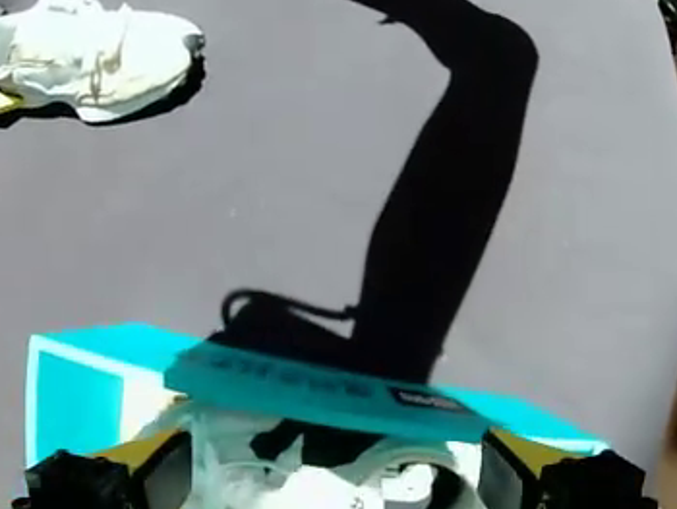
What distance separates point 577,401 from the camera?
33.9 cm
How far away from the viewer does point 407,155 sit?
36.1 cm
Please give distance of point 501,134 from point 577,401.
27.5 cm
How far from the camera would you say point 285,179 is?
35.5 cm
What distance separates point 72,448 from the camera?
23.8 cm
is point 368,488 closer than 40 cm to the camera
yep
